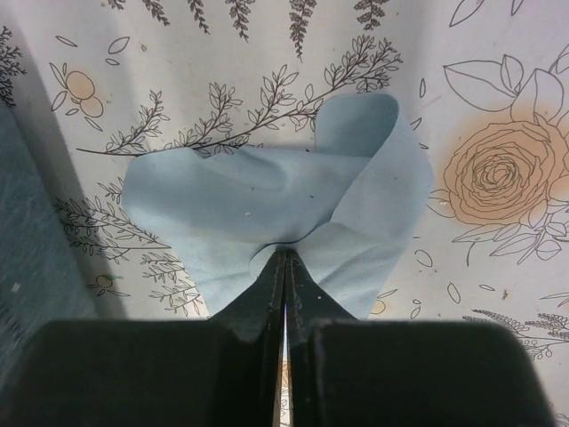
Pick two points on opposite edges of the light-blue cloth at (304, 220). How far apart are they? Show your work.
Physical size ≈ 10.9 cm
Endpoints: (181, 258), (431, 182)
Size in the image = √((431 − 181)² + (258 − 182)²) = 261 px
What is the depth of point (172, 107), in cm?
12.3
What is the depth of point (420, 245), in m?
0.143
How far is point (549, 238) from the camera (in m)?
0.136
